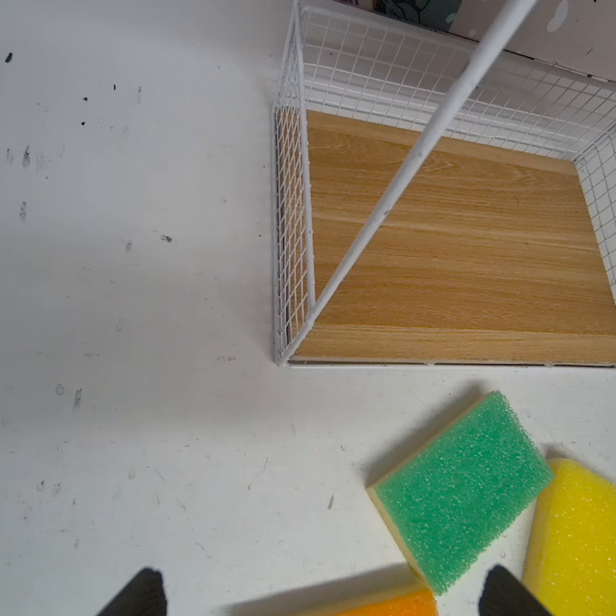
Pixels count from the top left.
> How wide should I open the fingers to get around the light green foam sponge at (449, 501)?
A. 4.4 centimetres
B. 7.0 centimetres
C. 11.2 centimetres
B
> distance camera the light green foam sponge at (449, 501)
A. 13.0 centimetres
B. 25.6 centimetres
B
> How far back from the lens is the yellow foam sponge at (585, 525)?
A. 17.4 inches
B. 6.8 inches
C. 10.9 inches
C
